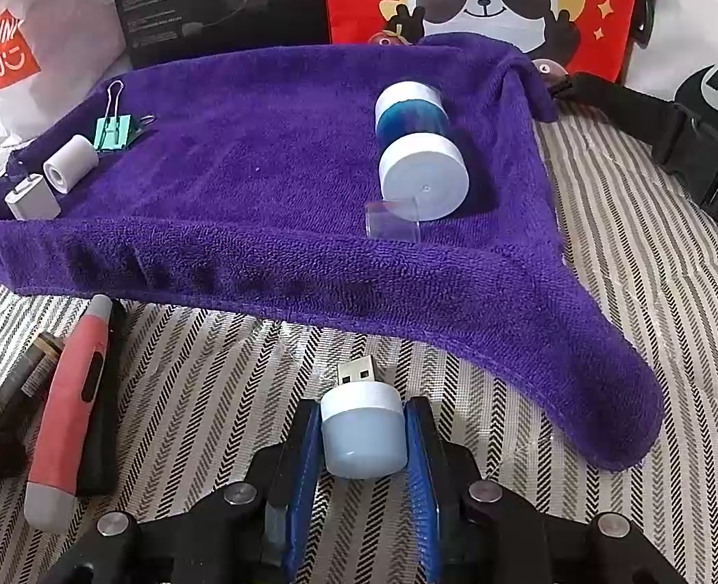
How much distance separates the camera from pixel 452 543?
2.46 inches

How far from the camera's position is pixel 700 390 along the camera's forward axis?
0.116 metres

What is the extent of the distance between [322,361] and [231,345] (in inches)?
1.37

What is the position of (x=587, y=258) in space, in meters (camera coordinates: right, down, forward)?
(0.099, -0.015, 0.163)

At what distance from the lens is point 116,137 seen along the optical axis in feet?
0.840

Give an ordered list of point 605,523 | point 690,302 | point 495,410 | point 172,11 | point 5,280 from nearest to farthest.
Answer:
point 605,523 < point 495,410 < point 690,302 < point 5,280 < point 172,11

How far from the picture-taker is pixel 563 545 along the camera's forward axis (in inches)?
2.40

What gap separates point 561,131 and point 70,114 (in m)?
0.368

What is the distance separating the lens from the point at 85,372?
0.119 metres

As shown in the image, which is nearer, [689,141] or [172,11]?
[689,141]

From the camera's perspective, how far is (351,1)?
0.257 meters

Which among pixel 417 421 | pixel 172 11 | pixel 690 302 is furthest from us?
pixel 172 11

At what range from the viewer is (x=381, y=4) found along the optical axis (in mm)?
252

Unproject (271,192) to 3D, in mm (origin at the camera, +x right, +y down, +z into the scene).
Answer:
(-43, -48, 199)

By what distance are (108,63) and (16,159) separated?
7.05 inches

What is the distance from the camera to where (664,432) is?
0.355 feet

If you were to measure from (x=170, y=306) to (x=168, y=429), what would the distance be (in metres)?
0.055

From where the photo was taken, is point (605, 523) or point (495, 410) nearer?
point (605, 523)

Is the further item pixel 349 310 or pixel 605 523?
pixel 349 310

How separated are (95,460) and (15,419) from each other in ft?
0.165

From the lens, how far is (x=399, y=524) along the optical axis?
103 millimetres

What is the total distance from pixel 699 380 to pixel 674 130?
0.164 meters

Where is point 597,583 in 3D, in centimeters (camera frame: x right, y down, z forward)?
(4.0, 4.8, 4.9)
